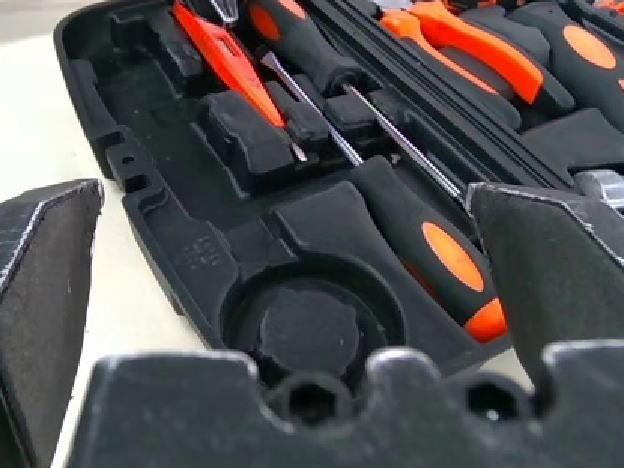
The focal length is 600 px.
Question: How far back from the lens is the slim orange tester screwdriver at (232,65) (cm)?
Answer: 26.3 cm

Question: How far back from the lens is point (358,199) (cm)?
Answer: 22.3 cm

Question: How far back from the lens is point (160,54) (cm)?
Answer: 27.8 cm

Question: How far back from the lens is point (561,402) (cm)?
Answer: 5.1 cm

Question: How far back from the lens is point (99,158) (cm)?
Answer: 22.5 cm

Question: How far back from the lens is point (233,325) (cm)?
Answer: 18.5 cm

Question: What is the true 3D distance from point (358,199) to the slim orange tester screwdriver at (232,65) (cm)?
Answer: 9.2 cm

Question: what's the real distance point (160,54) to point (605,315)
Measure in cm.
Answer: 25.1 cm

